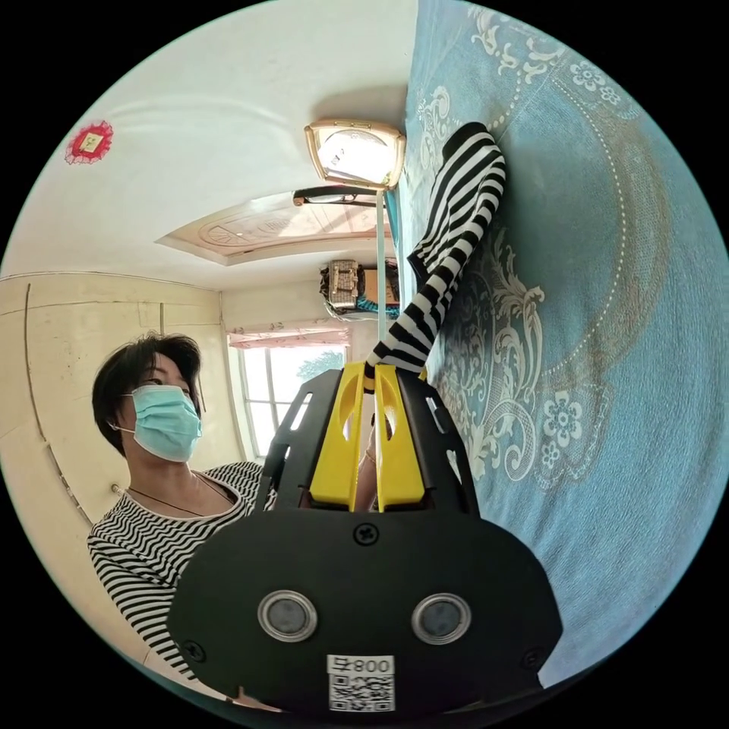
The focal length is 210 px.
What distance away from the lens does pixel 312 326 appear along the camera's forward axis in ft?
11.19

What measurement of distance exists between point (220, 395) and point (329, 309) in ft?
9.50

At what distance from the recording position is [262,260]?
223.5 cm

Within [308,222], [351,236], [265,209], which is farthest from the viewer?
[351,236]

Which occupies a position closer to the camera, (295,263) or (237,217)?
(237,217)

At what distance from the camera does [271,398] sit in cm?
412.0

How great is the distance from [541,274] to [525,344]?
63 millimetres

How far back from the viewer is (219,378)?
3.60 m

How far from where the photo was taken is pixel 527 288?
0.15m

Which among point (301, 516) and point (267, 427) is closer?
point (301, 516)

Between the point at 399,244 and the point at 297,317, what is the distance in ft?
9.42

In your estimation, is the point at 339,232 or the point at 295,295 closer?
the point at 339,232

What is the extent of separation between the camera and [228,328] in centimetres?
350.7

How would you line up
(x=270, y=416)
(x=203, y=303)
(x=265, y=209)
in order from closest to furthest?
(x=265, y=209)
(x=203, y=303)
(x=270, y=416)

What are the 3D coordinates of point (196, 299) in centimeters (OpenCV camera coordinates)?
(-291.4, -119.6, 280.2)

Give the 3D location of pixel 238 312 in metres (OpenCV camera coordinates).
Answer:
(-2.404, -1.066, 3.436)

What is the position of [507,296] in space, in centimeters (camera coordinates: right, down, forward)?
(14.2, -7.4, 18.0)

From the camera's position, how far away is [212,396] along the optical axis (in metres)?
3.42

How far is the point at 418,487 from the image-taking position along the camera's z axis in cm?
6.1

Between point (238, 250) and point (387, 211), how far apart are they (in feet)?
6.83

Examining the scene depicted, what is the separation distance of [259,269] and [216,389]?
2500 mm

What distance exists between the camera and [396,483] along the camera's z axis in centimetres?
6.3

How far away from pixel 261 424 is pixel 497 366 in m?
4.97
